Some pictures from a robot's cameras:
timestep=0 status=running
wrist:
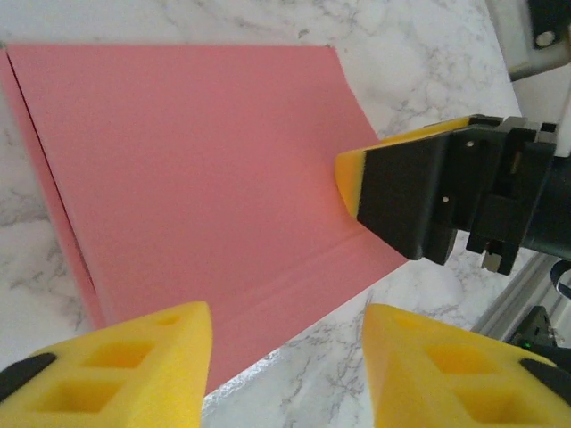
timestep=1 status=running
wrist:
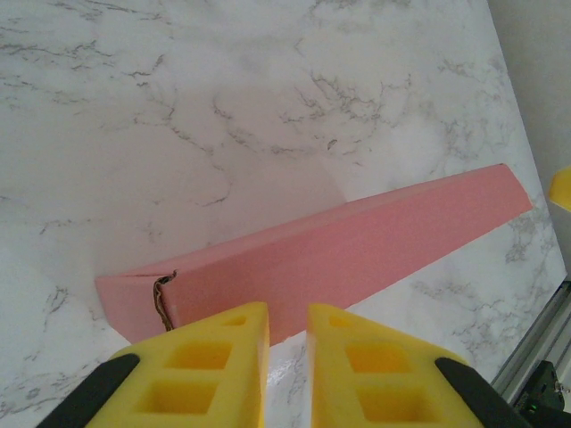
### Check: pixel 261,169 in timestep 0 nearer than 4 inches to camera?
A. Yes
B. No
B

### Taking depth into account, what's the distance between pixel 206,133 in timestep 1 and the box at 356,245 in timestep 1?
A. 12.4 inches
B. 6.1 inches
B

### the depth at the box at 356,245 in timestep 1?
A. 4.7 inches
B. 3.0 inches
A

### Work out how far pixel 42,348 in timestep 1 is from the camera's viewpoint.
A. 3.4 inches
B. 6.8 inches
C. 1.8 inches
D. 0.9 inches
B

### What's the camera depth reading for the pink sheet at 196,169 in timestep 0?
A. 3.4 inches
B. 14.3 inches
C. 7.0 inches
C

